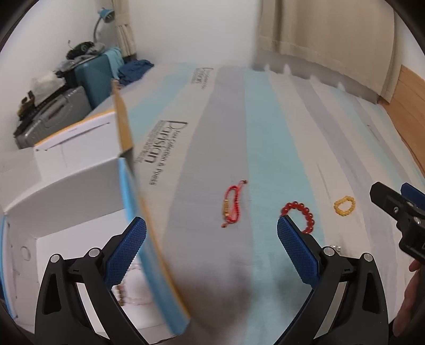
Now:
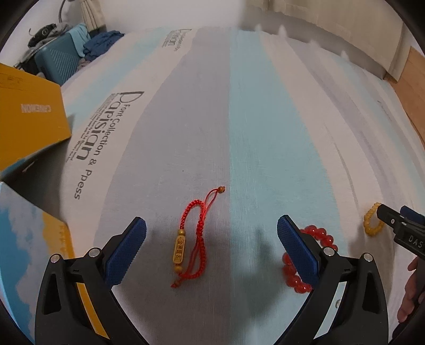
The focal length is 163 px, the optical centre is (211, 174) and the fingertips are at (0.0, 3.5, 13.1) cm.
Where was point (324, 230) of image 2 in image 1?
[302, 204]
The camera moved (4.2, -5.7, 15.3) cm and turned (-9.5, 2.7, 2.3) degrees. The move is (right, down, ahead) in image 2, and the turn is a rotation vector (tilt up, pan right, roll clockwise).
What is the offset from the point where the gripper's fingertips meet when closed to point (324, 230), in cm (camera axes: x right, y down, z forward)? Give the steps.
Same point in image 1: (302, 204)
Lens distortion: too large to triangulate
Estimated depth ≈ 14.1 cm
Right of the camera ≈ 12.5 cm
Down from the camera ≈ 6.2 cm
Offset = (right, down, depth) - fingertips = (12.5, 6.2, 14.1) - (0.0, 3.5, 13.1) = (12.5, 2.7, 1.0) cm
If I closed now, would that point be between the fingertips? no
